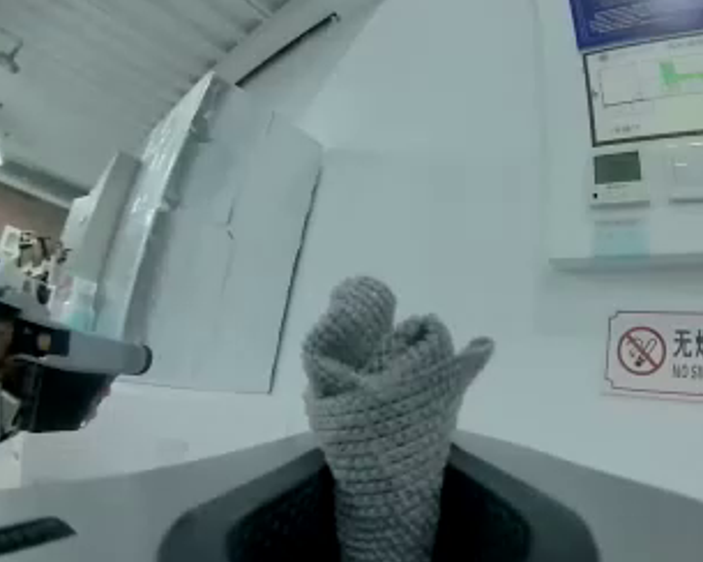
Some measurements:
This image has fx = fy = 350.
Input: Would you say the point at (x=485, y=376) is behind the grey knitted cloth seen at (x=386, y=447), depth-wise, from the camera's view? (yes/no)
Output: Yes.
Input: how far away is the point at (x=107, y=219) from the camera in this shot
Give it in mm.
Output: Approx. 834 mm.
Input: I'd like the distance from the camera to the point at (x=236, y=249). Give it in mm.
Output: Approx. 759 mm.
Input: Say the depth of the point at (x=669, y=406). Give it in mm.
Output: Approx. 326 mm.
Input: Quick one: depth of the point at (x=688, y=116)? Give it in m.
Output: Approx. 0.325 m.
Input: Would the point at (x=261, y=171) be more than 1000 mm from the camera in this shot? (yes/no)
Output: No.
